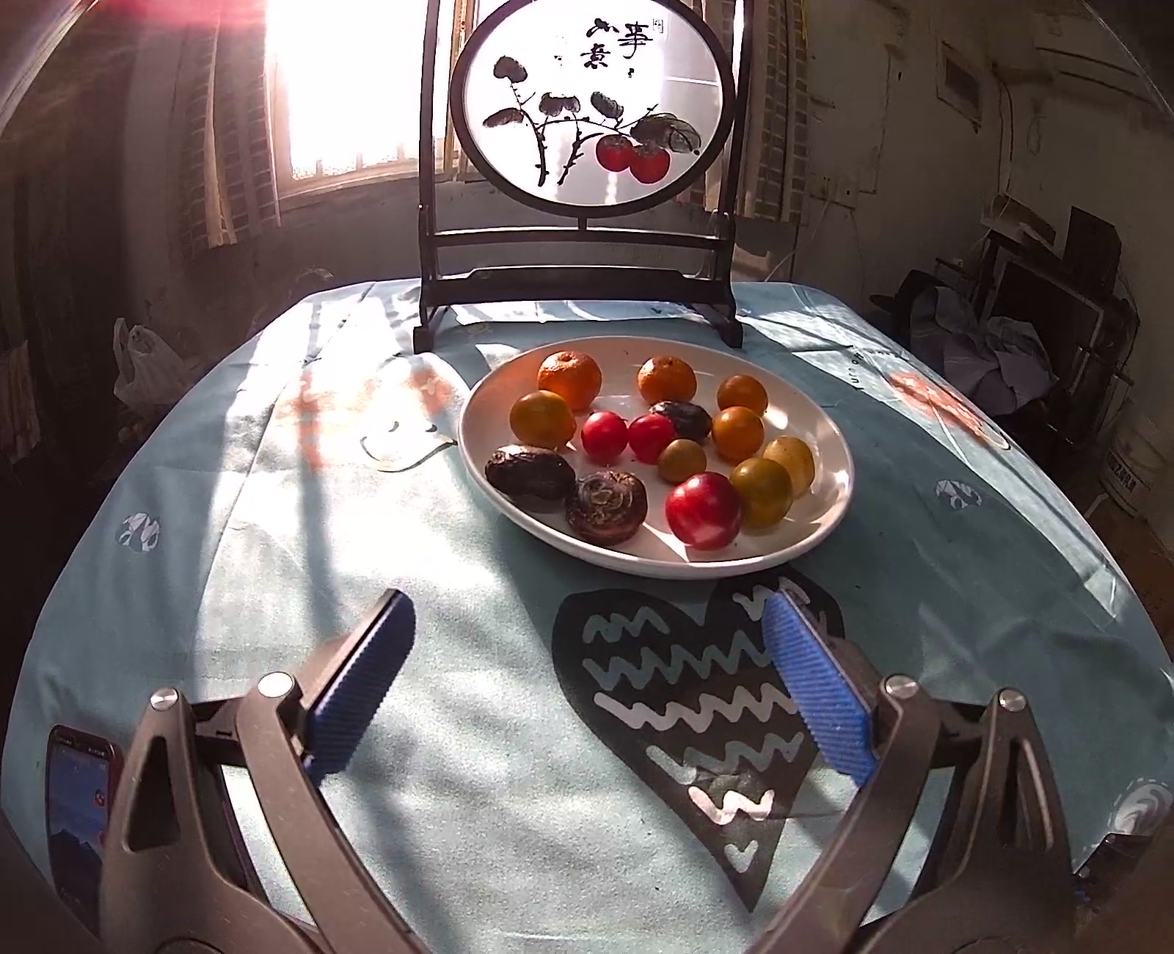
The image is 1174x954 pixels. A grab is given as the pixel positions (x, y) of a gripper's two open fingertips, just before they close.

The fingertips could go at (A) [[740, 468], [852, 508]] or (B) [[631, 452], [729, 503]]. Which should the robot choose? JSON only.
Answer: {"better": "A", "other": "blocked"}

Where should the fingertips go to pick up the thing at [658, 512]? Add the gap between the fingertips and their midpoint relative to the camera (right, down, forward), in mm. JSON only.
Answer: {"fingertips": [[734, 469], [856, 532]], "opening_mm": 90, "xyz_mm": [130, 22, 261]}

